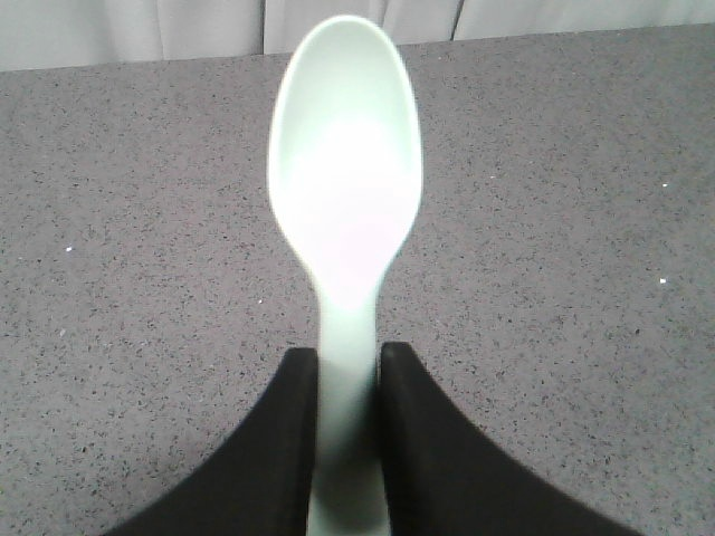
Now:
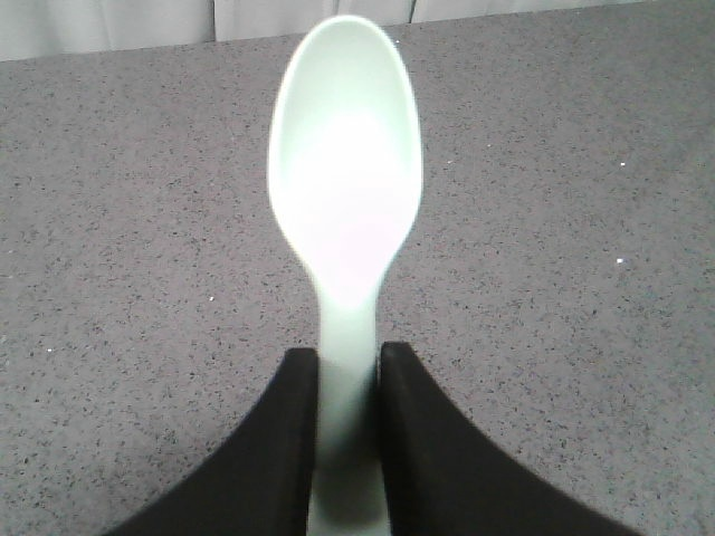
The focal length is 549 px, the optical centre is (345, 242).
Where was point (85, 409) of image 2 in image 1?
[139, 404]
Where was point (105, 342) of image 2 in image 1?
[159, 339]
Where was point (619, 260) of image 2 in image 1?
[662, 280]
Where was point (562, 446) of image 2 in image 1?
[606, 462]
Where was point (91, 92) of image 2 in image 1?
[145, 99]
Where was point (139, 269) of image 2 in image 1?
[190, 271]
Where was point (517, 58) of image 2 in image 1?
[559, 77]
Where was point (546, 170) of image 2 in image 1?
[589, 188]
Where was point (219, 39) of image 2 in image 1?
[267, 52]
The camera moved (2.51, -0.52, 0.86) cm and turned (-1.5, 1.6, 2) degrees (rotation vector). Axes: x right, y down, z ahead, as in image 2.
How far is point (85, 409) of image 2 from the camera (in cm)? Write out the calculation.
Match in image 1: (139, 404)
Lens distortion: small
With the camera's turn undone = (139, 404) rotated by (1.5, -1.6, -2) degrees = (129, 398)
Shift in x = 129 − 85 = 44 px
Pixels from centre = 129 − 345 = -216 px
Depth = (focal length × move right − pixels from centre × move ahead) ÷ shift = (549 × 2.51 − (-216) × 0.86) ÷ 44 = (1377.99 − (-185.76)) ÷ 44 = 1563.75 ÷ 44 = 35.5 cm
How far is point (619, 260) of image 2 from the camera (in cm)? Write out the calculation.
Match in image 1: (662, 280)
Lens distortion: small
With the camera's turn undone = (662, 280) rotated by (1.5, -1.6, -2) degrees = (642, 254)
Shift in x = 642 − 619 = 23 px
Pixels from centre = 642 − 345 = 297 px
Depth = (focal length × move right − pixels from centre × move ahead) ÷ shift = (549 × 2.51 − 297 × 0.86) ÷ 23 = (1377.99 − 255.42) ÷ 23 = 1122.57 ÷ 23 = 48.8 cm
